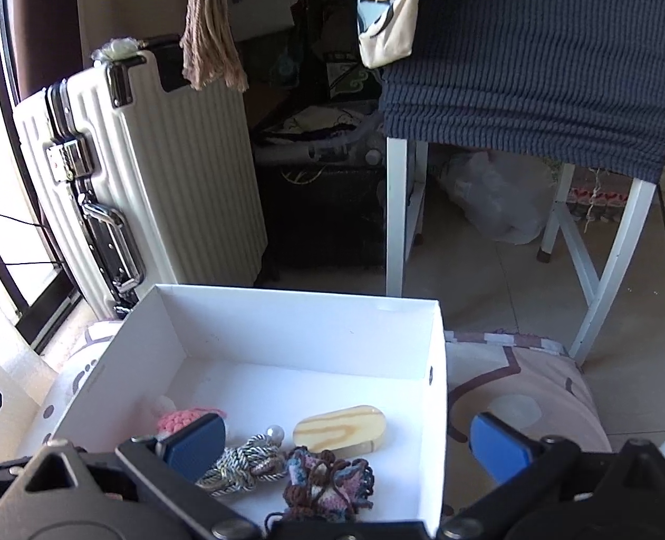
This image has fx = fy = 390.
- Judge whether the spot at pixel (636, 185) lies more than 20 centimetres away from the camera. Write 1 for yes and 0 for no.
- 1
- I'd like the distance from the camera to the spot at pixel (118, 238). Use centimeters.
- 46.3 centimetres
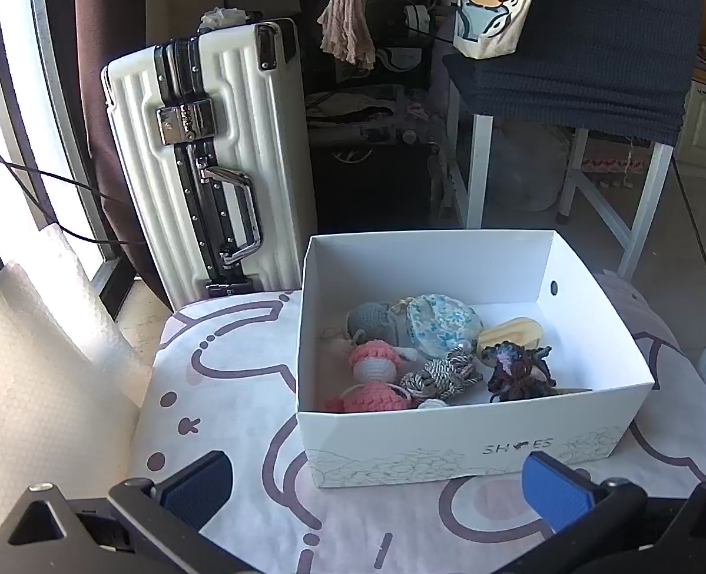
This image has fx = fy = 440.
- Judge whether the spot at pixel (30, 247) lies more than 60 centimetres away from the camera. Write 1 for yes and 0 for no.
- 0
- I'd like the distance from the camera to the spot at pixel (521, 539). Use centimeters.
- 31.9 centimetres
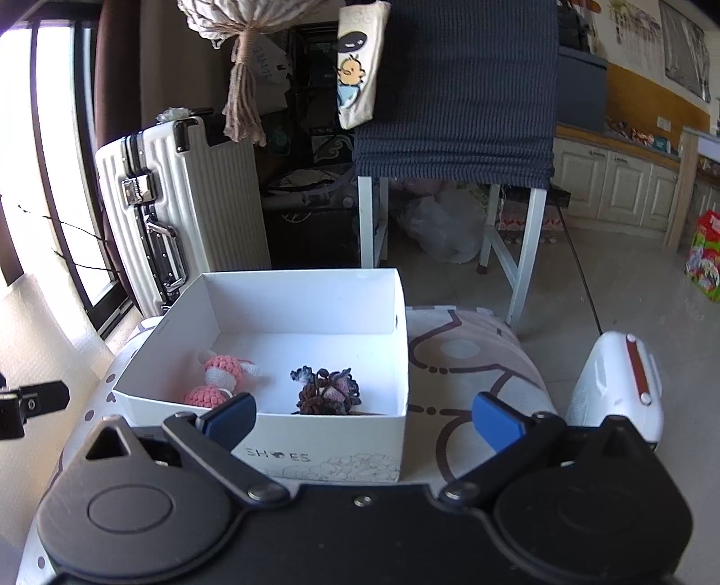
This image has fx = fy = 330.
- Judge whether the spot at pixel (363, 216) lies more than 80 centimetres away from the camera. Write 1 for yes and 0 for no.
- 0
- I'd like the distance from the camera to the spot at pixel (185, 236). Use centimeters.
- 52.4 centimetres
